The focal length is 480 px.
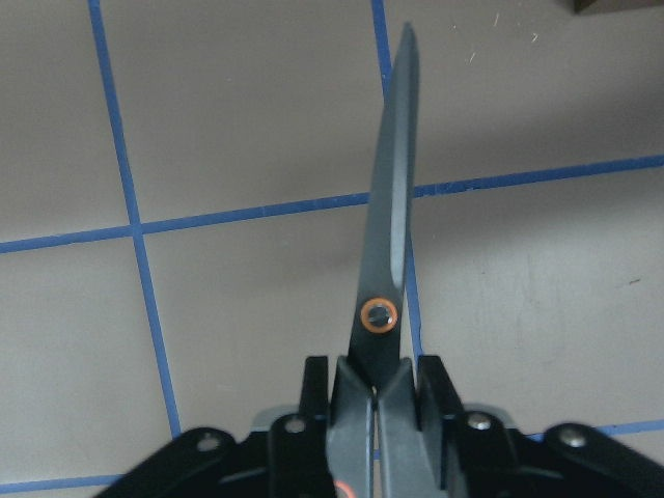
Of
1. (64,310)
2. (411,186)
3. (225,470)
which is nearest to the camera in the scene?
(225,470)

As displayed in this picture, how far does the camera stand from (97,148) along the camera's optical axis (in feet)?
1.405

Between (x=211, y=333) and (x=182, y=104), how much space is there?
0.207 metres

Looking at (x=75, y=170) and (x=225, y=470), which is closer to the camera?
(x=225, y=470)

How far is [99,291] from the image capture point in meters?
0.444

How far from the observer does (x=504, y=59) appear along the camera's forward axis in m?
0.403

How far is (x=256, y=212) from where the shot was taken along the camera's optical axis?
42.7cm

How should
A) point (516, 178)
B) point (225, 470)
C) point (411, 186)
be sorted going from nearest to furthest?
point (225, 470) → point (411, 186) → point (516, 178)

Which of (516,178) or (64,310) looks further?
(64,310)

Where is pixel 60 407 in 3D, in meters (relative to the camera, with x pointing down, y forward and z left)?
(0.153, 0.459, 0.265)

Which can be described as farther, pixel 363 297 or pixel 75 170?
pixel 75 170

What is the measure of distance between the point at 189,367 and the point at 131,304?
0.261ft

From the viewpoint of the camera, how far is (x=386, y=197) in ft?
0.447

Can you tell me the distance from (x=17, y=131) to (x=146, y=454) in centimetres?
32.3

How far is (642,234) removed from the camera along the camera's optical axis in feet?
1.354

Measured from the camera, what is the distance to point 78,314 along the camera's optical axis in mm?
447

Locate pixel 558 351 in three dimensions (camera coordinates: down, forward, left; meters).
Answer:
(0.092, 0.426, -0.197)

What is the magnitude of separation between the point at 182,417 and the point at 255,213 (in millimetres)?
207

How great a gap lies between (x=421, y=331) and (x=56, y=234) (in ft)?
1.128

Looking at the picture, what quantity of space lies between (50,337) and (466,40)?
46.2cm

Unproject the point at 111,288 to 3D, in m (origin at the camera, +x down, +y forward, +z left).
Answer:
(0.038, 0.443, 0.208)

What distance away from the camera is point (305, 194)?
0.423m

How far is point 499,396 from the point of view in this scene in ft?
1.419
